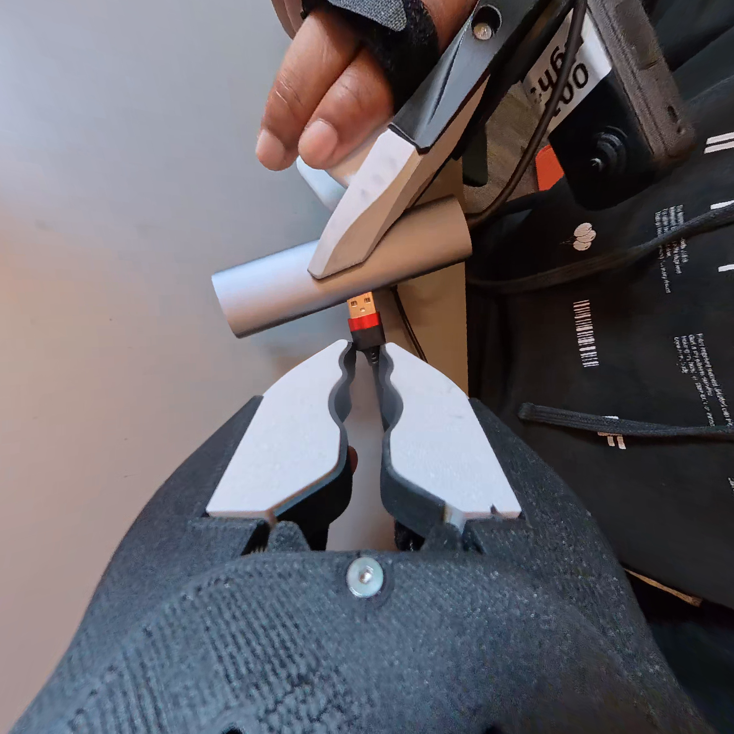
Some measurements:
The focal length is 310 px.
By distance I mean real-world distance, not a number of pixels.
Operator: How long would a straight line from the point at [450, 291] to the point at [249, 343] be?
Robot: 163 millimetres
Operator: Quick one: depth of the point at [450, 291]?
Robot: 251 millimetres
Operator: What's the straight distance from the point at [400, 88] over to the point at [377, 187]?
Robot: 32 millimetres
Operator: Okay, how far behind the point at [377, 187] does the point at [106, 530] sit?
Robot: 24 millimetres
